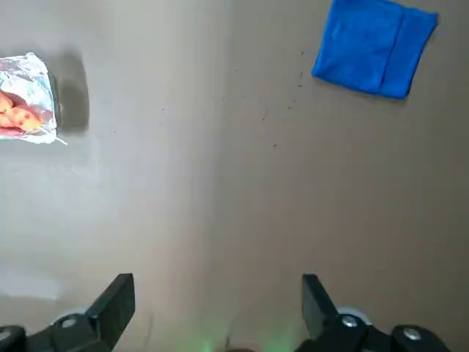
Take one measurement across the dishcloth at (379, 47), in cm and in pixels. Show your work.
Real size ≈ 17.4 cm
Opposite edges: (324, 31), (420, 59)
Size in pixels = √((420 − 324)² + (59 − 31)²) = 100 px
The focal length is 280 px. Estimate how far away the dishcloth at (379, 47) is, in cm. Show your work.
Distance from the camera = focal length × real size / size in pixels = 280 × 17.4 / 100 = 48.7 cm
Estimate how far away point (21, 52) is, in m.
0.528
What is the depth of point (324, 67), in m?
0.490
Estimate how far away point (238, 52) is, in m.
0.504
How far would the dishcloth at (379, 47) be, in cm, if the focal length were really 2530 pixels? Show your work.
Distance from the camera = focal length × real size / size in pixels = 2530 × 17.4 / 100 = 440.2 cm
